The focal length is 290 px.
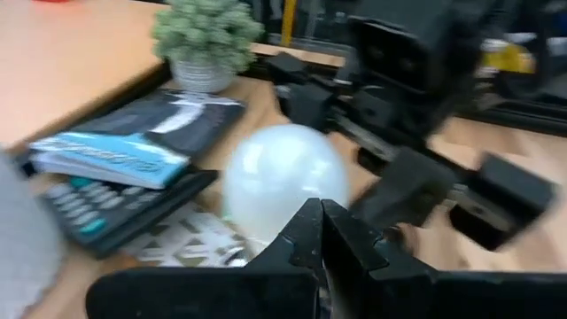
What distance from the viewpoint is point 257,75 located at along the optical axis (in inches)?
20.37

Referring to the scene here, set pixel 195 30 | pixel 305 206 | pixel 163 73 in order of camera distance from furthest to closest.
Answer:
1. pixel 163 73
2. pixel 195 30
3. pixel 305 206

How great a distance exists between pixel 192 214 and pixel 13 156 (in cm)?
20.7

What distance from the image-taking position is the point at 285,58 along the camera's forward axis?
0.676 feet

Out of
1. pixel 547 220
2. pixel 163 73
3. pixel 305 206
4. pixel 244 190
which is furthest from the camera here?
pixel 163 73

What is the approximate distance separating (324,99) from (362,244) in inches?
5.00

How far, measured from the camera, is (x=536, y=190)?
12.6cm

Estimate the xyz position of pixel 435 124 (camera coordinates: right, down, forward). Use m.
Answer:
(0.089, -0.022, 0.170)

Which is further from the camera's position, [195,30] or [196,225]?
[195,30]

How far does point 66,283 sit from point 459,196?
0.280 metres

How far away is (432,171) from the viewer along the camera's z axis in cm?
13.6

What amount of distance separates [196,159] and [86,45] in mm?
482

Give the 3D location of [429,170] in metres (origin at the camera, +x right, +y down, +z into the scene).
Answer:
(0.069, 0.004, 0.137)

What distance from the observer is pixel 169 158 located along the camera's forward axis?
287 mm

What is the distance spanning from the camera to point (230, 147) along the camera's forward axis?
1.187 feet

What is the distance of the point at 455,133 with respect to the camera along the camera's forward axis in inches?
16.57

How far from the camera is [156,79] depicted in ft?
1.563

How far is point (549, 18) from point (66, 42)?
0.787m

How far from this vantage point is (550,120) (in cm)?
43.9

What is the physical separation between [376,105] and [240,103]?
0.290m

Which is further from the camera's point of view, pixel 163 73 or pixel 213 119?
pixel 163 73

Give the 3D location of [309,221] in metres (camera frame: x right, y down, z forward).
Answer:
(0.007, 0.017, 0.083)

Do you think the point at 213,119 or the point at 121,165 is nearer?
the point at 121,165
